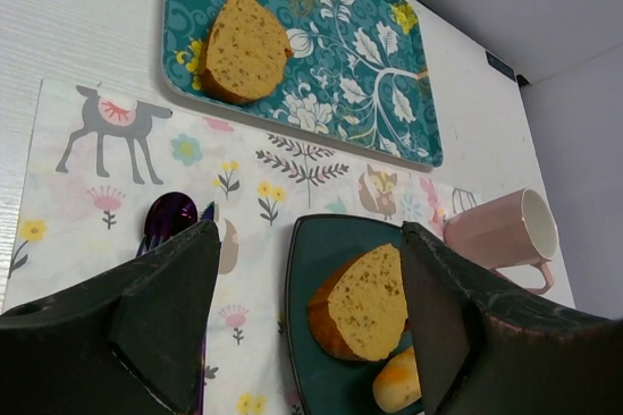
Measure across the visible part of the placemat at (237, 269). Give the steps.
Real size: about 23.0 cm
Endpoints: (205, 398), (272, 134)
Size in the image = sqrt((272 - 205)^2 + (398 - 134)^2) = 272 px
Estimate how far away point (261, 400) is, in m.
0.337
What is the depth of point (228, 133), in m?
0.395
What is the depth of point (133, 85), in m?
0.350
